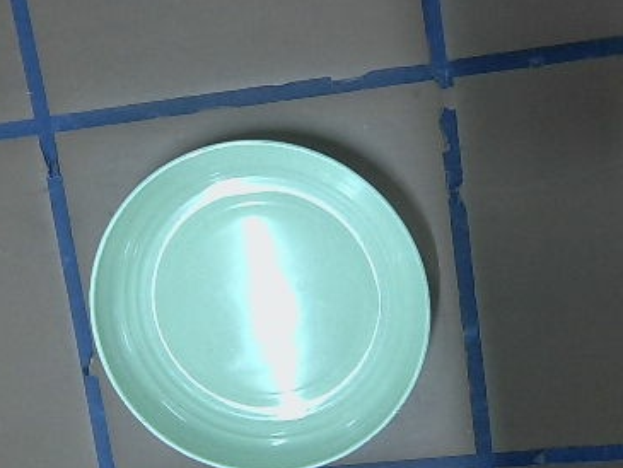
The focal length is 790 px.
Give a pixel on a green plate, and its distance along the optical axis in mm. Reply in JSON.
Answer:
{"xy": [262, 308], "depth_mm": 489}

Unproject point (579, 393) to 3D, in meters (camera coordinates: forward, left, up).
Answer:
(0.479, -0.163, -0.097)

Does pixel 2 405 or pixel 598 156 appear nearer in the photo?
pixel 598 156

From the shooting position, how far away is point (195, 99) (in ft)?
1.55

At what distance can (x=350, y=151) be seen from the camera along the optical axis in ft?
1.53

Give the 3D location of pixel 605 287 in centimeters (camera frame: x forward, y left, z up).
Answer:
(46.4, -17.4, -3.2)

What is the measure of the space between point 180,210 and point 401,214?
0.13 meters

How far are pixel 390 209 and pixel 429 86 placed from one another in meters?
0.07

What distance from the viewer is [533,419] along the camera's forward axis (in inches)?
19.10

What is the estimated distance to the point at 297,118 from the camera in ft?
1.53

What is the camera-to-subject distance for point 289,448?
0.49m

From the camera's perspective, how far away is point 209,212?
481mm

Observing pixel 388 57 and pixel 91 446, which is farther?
pixel 91 446

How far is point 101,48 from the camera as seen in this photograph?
472 millimetres

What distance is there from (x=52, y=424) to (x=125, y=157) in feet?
0.60

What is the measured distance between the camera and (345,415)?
0.49m

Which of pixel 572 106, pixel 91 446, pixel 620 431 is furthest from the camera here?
pixel 91 446

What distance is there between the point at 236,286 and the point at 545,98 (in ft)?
0.70
